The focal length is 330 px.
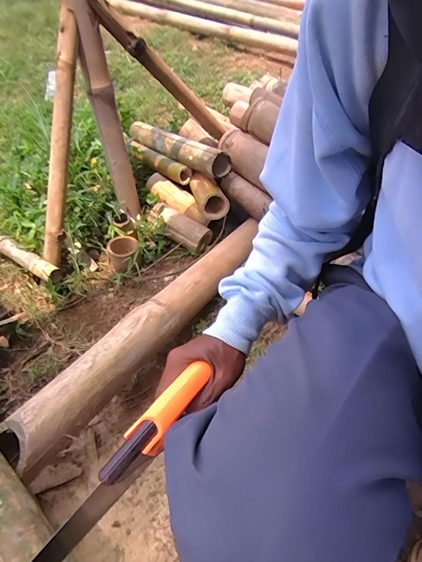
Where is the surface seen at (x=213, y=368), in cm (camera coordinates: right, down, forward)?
(0.3, 9.5, 36.2)

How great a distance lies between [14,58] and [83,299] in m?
1.603

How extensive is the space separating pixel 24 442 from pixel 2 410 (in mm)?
240

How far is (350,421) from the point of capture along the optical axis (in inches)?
7.35

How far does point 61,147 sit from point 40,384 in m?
0.498

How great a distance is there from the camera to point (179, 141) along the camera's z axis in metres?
0.965

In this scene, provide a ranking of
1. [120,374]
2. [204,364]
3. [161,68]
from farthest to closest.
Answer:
1. [161,68]
2. [120,374]
3. [204,364]

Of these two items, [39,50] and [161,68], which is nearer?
[161,68]

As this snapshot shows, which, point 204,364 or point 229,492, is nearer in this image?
point 229,492

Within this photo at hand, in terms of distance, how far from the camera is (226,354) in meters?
0.372

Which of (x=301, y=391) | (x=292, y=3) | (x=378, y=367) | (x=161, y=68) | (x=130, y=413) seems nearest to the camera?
(x=301, y=391)

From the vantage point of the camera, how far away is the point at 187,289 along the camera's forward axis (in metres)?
0.713

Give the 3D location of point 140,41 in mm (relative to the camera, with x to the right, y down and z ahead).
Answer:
(-154, -525, 733)

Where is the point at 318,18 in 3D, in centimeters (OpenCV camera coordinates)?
(7.2, -17.6, 22.4)

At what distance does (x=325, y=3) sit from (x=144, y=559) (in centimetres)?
66.3

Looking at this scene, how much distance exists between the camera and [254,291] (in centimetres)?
39.6

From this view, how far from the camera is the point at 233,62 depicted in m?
1.711

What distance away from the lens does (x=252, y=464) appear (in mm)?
173

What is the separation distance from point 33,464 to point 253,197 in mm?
731

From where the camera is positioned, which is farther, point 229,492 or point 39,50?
point 39,50

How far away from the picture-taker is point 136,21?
205.7 cm

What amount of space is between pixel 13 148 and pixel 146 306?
29.95 inches

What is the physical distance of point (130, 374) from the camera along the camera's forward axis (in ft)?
1.926
